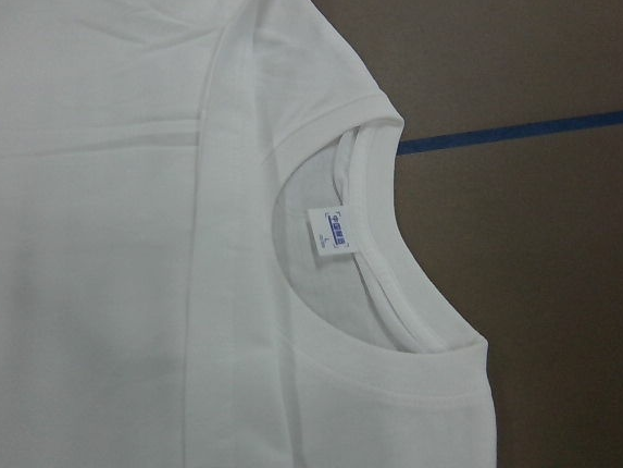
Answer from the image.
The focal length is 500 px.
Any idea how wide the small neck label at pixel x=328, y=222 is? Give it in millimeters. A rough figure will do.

about 21 millimetres

